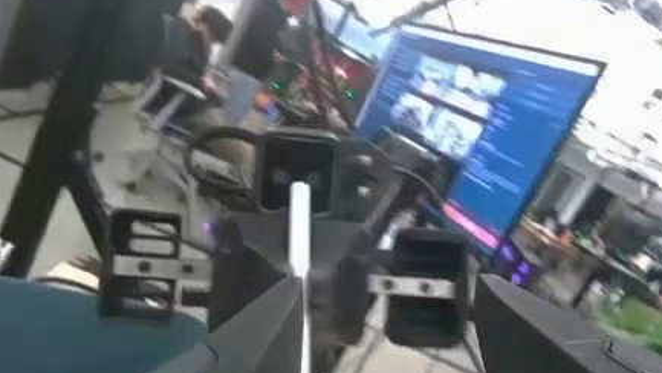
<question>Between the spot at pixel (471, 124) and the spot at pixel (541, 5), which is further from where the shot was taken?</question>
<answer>The more distant is the spot at pixel (541, 5).</answer>
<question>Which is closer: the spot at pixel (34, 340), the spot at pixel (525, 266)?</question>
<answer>That would be the spot at pixel (34, 340).</answer>
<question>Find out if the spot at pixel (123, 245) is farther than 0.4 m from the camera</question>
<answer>No.</answer>
